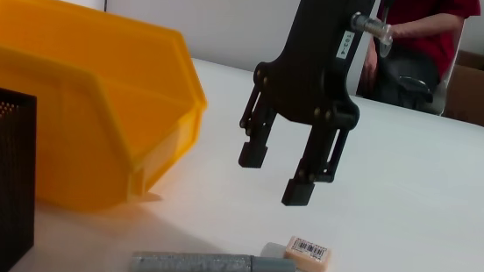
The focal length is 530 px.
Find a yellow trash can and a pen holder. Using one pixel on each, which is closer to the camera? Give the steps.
Yellow trash can: at (112, 81), depth ~ 48.3 cm
Pen holder: at (13, 110), depth ~ 29.8 cm
Depths: 29.8 < 48.3
Closer: pen holder
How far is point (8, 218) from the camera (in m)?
0.320
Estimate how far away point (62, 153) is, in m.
0.379
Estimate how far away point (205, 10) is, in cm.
78.9
